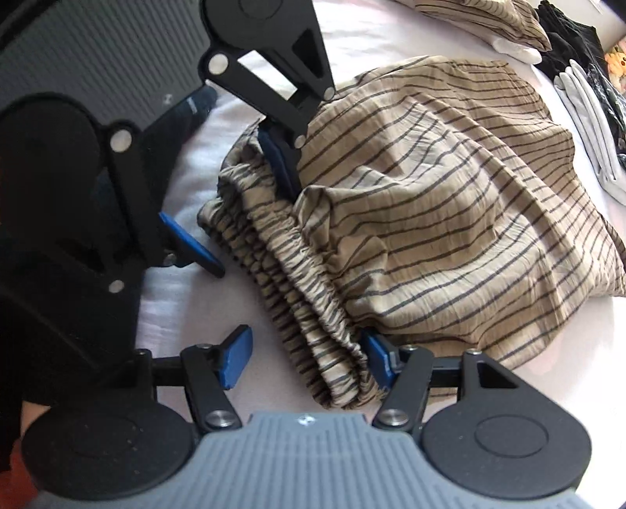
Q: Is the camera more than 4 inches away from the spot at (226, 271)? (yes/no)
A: yes
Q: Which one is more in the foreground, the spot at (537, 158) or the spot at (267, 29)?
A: That would be the spot at (267, 29).
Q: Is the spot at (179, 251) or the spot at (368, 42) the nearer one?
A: Going with the spot at (179, 251).
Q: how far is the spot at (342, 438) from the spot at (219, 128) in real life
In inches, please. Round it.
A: It comes to 8 inches.
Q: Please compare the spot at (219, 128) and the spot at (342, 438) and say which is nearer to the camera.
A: It looks like the spot at (342, 438) is nearer.
